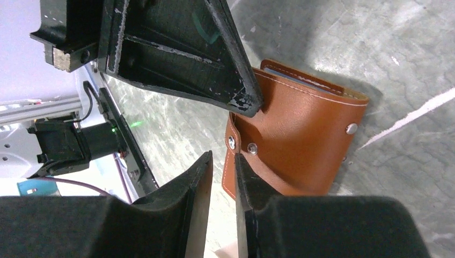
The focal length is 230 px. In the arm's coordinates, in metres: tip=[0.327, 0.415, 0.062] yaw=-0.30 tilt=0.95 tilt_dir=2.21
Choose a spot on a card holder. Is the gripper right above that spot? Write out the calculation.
Card holder: pixel (300, 139)
Spot straight below the gripper: (247, 147)
Error right in the image ~ 0.039 m
Error up in the image ~ 0.018 m
Image right, in the arm's axes = (cos(yaw), sin(yaw)) = (cos(-0.30), sin(-0.30)) = (0.955, -0.296)
Image up, in the arm's axes = (-sin(yaw), cos(yaw)) = (0.296, 0.955)
Move = error right * image right + error up * image up = 0.039 * (0.955, -0.296) + 0.018 * (0.296, 0.955) = (0.043, 0.006) m
New position = tip + move = (0.327, 0.415) + (0.043, 0.006) = (0.370, 0.421) m
Distance to move = sqrt(0.043**2 + 0.006**2) = 0.043 m
Lined up (within 0.02 m)? 0.043 >= 0.02, so no
